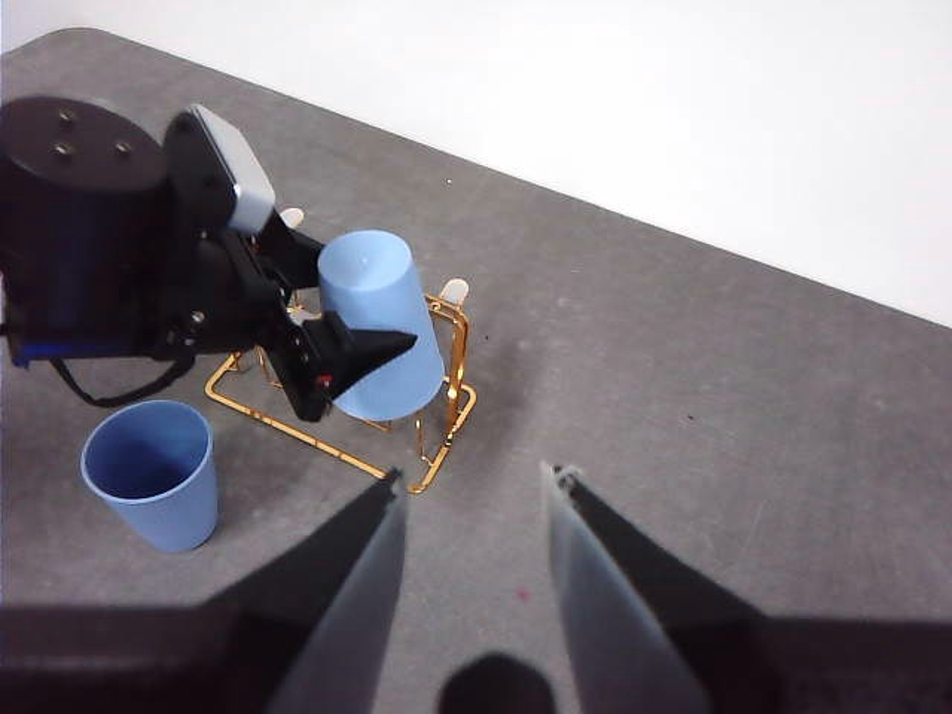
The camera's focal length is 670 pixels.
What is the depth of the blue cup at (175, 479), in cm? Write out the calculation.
Real size ≈ 10.8 cm
Opposite edges: (109, 418), (216, 517)
Apparent size = √((216 − 109)² + (517 − 418)²) = 146 px
Distance = focal length × real size ÷ apparent size = 670 × 10.8 ÷ 146 = 49.6 cm
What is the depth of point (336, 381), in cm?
36.5
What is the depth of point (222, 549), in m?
0.53
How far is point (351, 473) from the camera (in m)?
0.59
